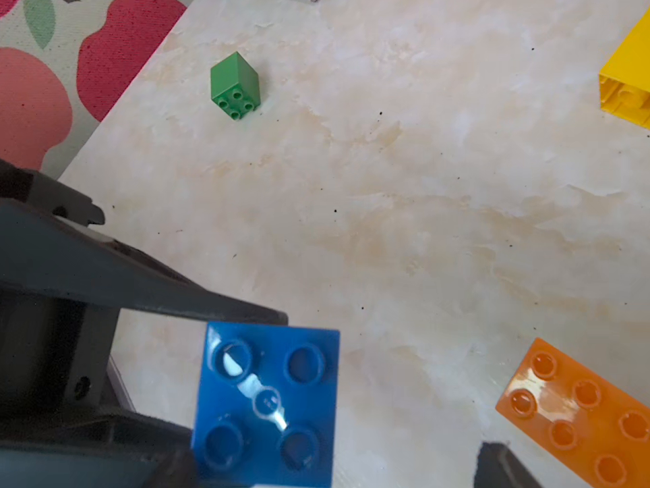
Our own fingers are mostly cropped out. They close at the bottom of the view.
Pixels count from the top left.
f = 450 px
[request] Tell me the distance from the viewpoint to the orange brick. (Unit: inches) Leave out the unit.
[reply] 6.2
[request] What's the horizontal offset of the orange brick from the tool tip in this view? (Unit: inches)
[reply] 3.8 to the right
